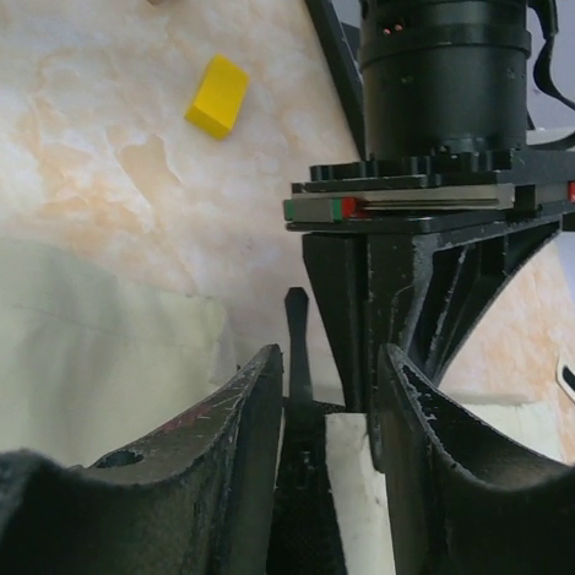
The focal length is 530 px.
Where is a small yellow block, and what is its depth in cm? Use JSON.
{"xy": [212, 112], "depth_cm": 30.0}
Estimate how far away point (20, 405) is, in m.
0.183
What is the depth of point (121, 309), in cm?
22.6
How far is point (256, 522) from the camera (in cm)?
9.6
